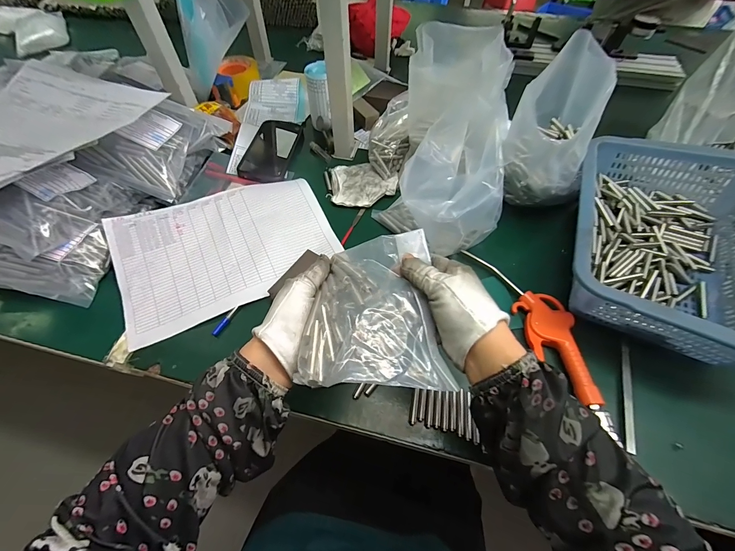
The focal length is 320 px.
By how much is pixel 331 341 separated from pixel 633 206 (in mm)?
497

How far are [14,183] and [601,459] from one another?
2.165ft

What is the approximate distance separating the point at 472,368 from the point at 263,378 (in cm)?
17.0

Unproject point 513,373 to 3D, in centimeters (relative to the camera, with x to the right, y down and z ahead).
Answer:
(10.4, 7.0, 22.9)

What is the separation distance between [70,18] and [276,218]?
51.05 inches

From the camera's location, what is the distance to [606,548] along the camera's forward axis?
188 mm

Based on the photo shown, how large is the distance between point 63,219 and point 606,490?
2.058 ft

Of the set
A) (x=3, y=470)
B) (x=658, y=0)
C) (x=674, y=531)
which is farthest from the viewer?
(x=3, y=470)

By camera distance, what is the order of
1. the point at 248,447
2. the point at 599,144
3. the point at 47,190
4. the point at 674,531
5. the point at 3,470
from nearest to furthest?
the point at 674,531
the point at 248,447
the point at 47,190
the point at 599,144
the point at 3,470

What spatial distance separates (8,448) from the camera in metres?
1.307

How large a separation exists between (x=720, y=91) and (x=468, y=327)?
0.684 metres

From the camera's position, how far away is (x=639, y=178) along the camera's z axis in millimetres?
489

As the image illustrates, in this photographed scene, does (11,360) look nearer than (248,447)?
No

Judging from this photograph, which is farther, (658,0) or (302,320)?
(658,0)

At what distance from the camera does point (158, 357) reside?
383 millimetres

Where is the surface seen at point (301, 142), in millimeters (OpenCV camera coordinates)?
(-129, -262, 630)

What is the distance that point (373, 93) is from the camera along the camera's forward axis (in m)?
0.652

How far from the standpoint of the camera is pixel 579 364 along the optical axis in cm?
35.5

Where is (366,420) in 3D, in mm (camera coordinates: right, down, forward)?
(-1, 155, 341)

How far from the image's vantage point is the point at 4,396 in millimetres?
1349

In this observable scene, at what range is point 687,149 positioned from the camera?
1.461 feet

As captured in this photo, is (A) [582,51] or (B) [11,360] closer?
(A) [582,51]

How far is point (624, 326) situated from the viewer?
372mm
